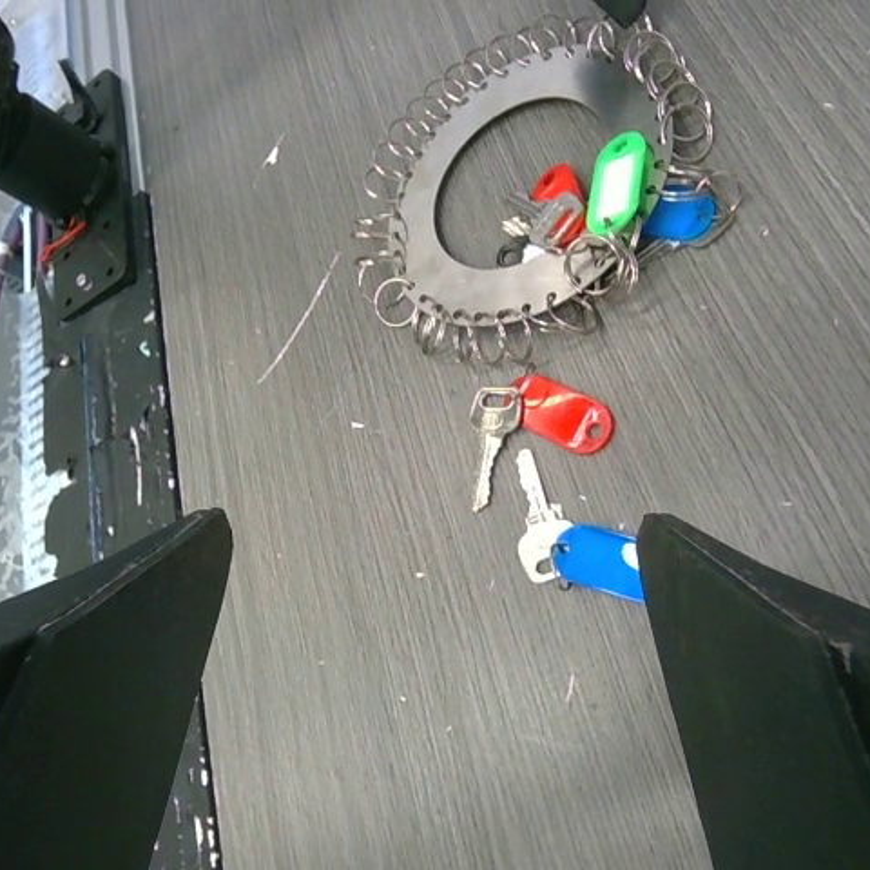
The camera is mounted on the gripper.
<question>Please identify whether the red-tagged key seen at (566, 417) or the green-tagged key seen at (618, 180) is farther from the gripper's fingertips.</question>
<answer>green-tagged key</answer>
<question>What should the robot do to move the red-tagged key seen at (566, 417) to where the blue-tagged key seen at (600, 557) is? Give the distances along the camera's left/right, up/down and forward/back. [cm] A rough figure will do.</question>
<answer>1 right, 5 down, 2 back</answer>
